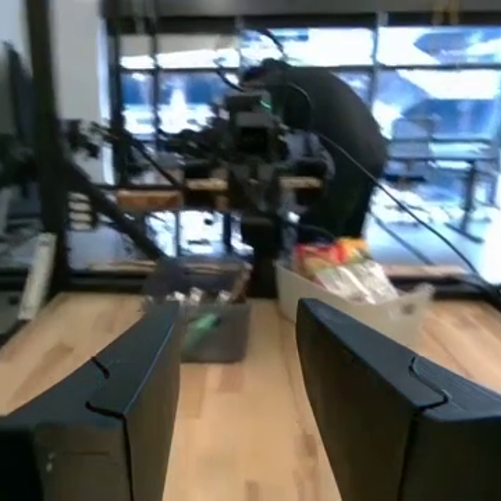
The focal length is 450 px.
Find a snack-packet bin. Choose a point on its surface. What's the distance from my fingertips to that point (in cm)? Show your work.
Where the fingertips would meet: at (248, 324), depth ~ 10.9 cm
Snack-packet bin: at (394, 317), depth ~ 56.1 cm
Forward = object depth - fingertip depth = 56.1 - 10.9 = 45.2 cm
Right of the fingertips ~ 22.6 cm
Down from the fingertips ~ 6.9 cm
Straight-line distance = sqrt(forward**2 + right**2 + down**2) = sqrt(45.2**2 + 22.6**2 + 6.9**2) = 51.0 cm
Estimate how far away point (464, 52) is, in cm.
398.3
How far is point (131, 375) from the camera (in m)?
0.069
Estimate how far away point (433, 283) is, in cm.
78.3
